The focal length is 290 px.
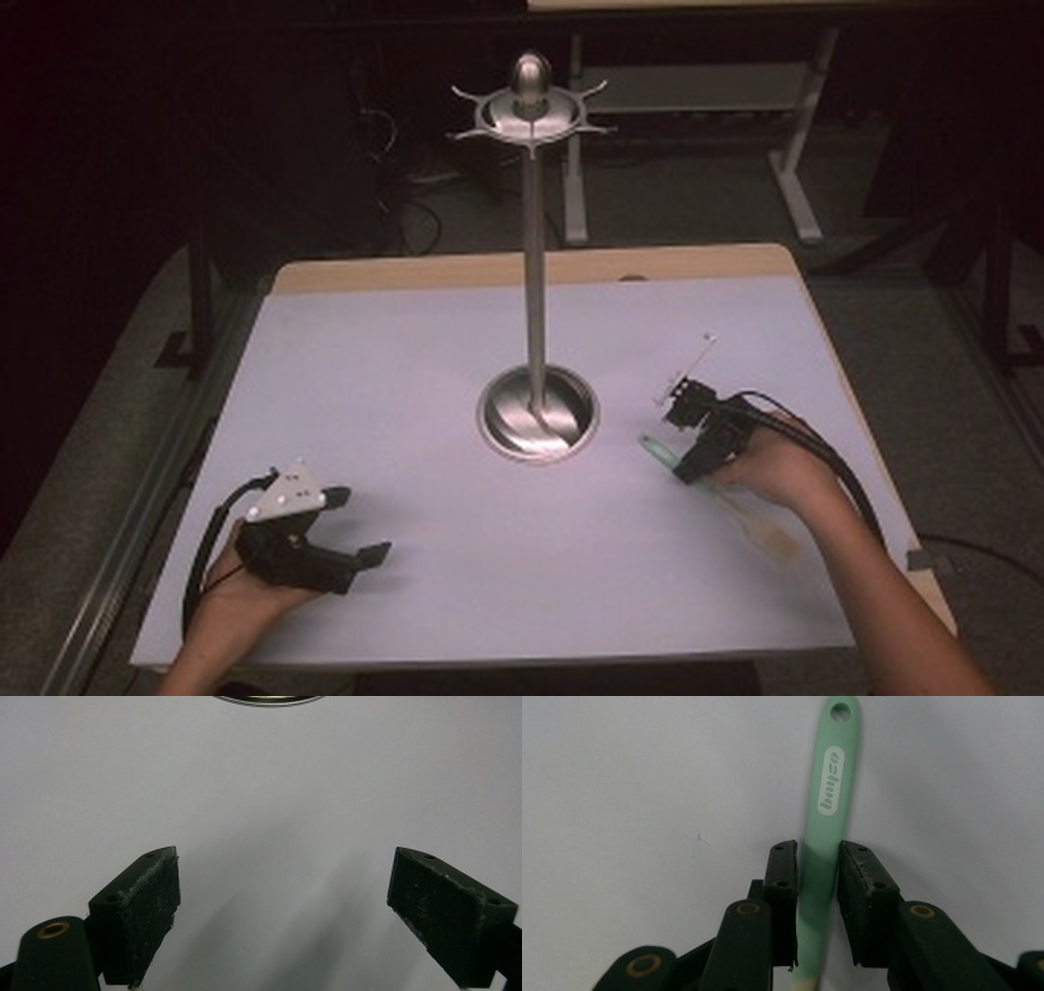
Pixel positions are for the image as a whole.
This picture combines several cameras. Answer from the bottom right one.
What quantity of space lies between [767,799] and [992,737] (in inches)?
3.54

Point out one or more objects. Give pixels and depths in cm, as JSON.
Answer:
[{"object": "spatula", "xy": [828, 803], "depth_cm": 11.1}]

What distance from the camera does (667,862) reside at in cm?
12.0

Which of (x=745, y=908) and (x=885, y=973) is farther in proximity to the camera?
(x=885, y=973)

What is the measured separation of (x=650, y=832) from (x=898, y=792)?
10.2 cm

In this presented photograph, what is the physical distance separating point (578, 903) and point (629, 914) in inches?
0.91

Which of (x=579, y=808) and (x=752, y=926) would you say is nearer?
(x=752, y=926)

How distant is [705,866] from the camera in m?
0.12

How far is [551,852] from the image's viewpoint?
0.12m

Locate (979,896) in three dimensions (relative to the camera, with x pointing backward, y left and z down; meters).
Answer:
(-0.113, -0.079, 0.021)

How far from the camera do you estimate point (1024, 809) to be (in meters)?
0.11

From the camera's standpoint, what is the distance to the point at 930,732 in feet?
0.36

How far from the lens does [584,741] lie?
0.385ft

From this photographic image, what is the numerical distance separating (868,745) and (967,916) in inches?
3.14

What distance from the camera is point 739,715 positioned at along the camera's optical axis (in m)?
0.11

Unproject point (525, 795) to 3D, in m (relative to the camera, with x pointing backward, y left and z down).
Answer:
(-0.121, 0.107, -0.020)

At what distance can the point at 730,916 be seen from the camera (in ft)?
0.22
